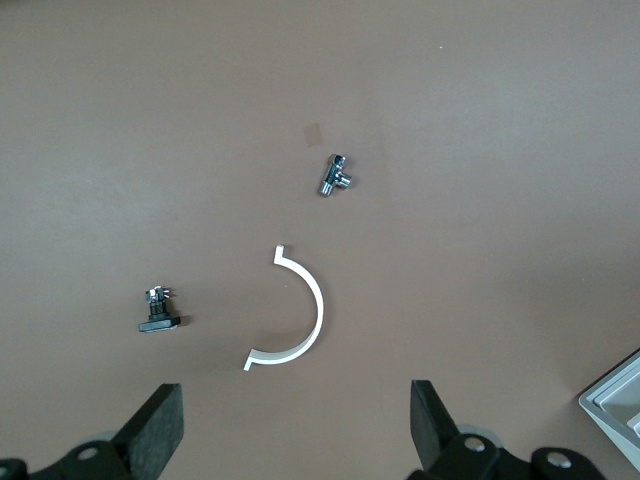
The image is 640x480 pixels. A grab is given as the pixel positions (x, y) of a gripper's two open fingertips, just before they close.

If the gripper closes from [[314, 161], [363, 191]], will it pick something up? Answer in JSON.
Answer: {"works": true}

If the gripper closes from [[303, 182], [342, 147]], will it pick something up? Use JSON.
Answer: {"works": false, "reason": "slips"}

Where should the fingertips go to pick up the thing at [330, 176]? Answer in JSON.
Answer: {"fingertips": [[320, 168], [354, 187]]}

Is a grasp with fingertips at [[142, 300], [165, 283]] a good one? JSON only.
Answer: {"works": true}

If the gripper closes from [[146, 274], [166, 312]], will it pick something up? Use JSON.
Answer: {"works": false, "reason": "finger_hits_object"}

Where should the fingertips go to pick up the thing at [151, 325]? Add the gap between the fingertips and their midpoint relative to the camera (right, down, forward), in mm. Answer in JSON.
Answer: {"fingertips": [[138, 315], [185, 317]], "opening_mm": 72, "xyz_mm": [-243, 108, 582]}

